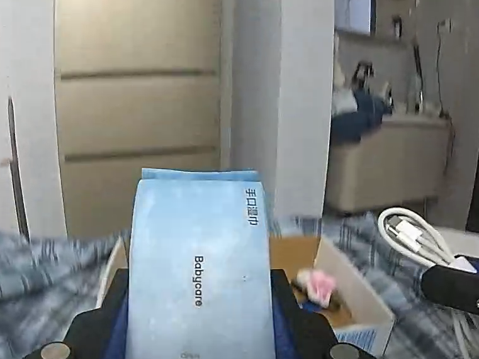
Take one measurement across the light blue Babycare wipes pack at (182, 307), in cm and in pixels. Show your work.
Real size: about 4.1 cm
Endpoints: (127, 307), (272, 307)
Size in the image = 272 - 127 = 145 px
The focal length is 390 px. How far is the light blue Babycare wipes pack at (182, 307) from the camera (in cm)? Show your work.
Depth = focal length * real size / size in the image = 390 * 4.1 / 145 = 11.0 cm
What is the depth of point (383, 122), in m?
1.497
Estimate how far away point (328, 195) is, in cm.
167.2
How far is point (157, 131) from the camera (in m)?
1.195
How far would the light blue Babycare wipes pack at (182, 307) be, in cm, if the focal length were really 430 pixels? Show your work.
Depth = focal length * real size / size in the image = 430 * 4.1 / 145 = 12.2 cm
